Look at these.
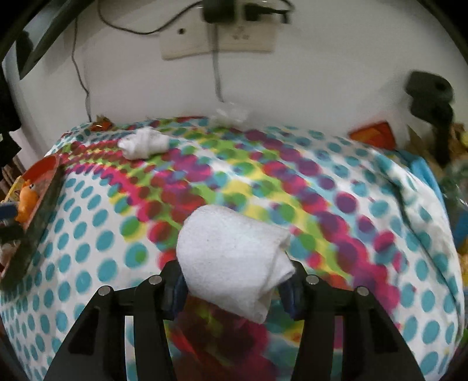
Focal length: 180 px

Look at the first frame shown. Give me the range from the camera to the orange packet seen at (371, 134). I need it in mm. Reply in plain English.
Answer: From where the picture was taken, the orange packet seen at (371, 134) is about 204 millimetres away.
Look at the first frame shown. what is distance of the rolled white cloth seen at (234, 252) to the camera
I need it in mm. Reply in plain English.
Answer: Relative to the camera, the rolled white cloth seen at (234, 252) sits at a depth of 75 millimetres.
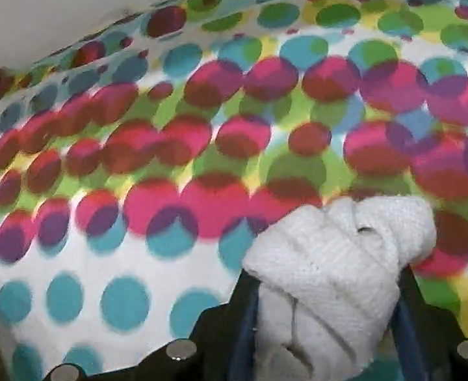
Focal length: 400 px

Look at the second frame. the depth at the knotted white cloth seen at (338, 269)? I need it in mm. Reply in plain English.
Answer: From where the picture was taken, the knotted white cloth seen at (338, 269) is about 92 millimetres away.
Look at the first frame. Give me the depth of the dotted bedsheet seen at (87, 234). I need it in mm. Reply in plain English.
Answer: The distance between the lens and the dotted bedsheet seen at (87, 234) is 145 millimetres.
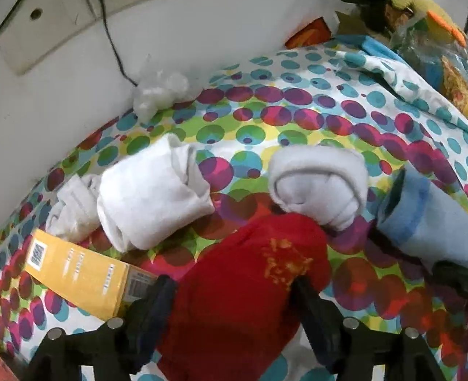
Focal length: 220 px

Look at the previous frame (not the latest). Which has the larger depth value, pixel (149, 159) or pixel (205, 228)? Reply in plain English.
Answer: As for pixel (149, 159) and pixel (205, 228), the farther away is pixel (149, 159).
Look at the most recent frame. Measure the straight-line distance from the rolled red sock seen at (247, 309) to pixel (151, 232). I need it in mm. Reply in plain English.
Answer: As the crow flies, the rolled red sock seen at (247, 309) to pixel (151, 232) is 61 millimetres.
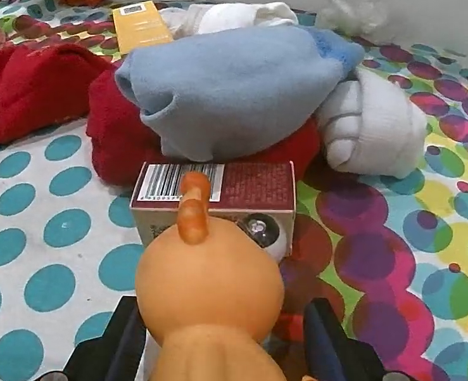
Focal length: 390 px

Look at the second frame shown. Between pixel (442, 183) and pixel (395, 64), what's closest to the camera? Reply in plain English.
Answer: Of pixel (442, 183) and pixel (395, 64), nearest the camera position is pixel (442, 183).
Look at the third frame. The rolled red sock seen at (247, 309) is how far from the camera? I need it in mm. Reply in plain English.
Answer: The camera is separated from the rolled red sock seen at (247, 309) by 85 millimetres.
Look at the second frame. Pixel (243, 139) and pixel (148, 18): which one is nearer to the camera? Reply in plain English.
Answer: Between pixel (243, 139) and pixel (148, 18), the one closer to the camera is pixel (243, 139).
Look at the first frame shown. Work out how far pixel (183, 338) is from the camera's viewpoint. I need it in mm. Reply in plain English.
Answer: The distance from the camera to pixel (183, 338) is 90 millimetres.
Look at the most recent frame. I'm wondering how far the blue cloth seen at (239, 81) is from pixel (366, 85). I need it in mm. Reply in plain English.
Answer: A straight line from pixel (366, 85) to the blue cloth seen at (239, 81) would be 61 millimetres long.
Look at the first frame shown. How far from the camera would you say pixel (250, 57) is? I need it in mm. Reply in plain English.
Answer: The z-distance from the camera to pixel (250, 57) is 190 millimetres.
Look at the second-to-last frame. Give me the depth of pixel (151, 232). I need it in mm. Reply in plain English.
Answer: From the lens, pixel (151, 232) is about 107 millimetres away.
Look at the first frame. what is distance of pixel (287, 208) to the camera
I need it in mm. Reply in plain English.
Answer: Pixel (287, 208) appears at a camera distance of 155 millimetres.
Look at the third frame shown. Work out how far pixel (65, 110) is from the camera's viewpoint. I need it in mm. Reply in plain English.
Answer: Relative to the camera, pixel (65, 110) sits at a depth of 169 millimetres.
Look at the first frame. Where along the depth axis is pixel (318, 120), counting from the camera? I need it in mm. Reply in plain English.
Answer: The range from the camera to pixel (318, 120) is 234 millimetres.
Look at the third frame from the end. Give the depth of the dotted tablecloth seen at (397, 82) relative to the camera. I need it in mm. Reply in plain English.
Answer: From the lens, the dotted tablecloth seen at (397, 82) is about 163 millimetres away.
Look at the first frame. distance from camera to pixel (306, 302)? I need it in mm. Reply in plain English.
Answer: Pixel (306, 302) is at a depth of 65 millimetres.
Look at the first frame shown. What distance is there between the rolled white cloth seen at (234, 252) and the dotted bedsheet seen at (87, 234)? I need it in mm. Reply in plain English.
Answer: The direct distance between the rolled white cloth seen at (234, 252) and the dotted bedsheet seen at (87, 234) works out to 174 millimetres.
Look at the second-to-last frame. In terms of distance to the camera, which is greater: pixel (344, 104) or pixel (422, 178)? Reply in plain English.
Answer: Checking pixel (344, 104) against pixel (422, 178), the farther from the camera turns out to be pixel (344, 104).
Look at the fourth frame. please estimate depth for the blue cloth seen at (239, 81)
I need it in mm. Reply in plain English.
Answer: Measured from the camera, the blue cloth seen at (239, 81) is 129 millimetres away.
